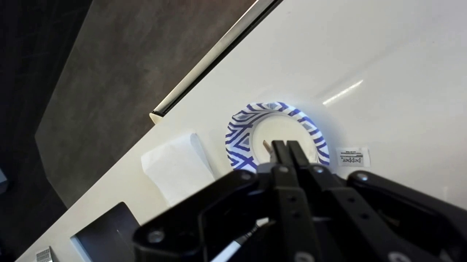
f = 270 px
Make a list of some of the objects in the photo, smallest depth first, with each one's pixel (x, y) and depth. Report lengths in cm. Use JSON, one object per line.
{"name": "blue patterned paper bowl", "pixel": [240, 155], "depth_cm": 40.6}
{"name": "white paper napkin", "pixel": [179, 167], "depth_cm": 51.4}

